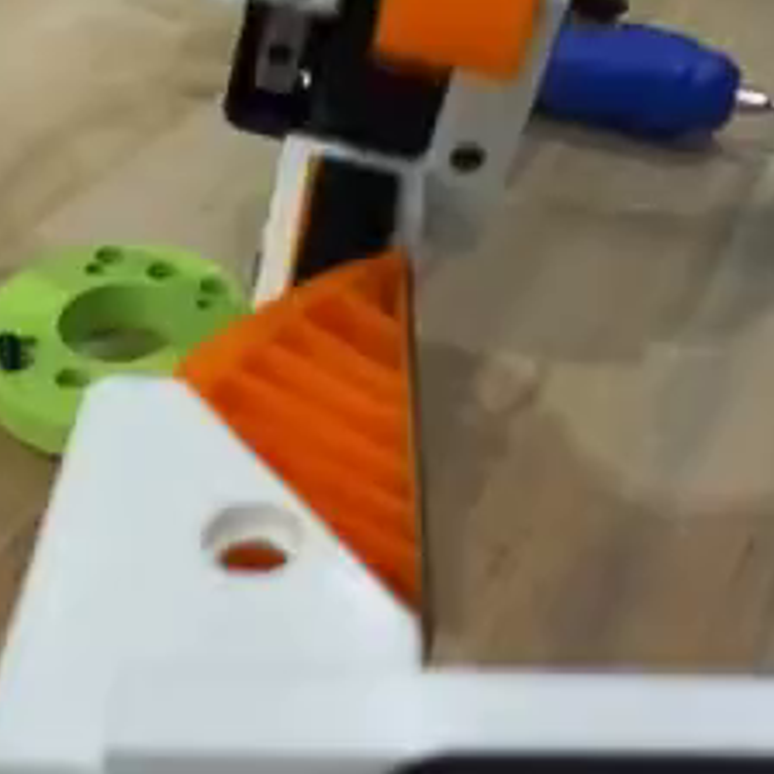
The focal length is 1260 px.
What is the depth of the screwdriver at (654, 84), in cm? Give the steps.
True size ≈ 4.7 cm
Edge pixels: (643, 135), (666, 30)
Size in pixels = √((666 − 643)² + (135 − 30)²) = 107 px
Distance = focal length × true size / size in pixels = 1260 × 4.7 / 107 = 55.3 cm
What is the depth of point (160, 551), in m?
0.129
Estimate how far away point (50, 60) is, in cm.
57.6
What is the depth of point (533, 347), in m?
0.444
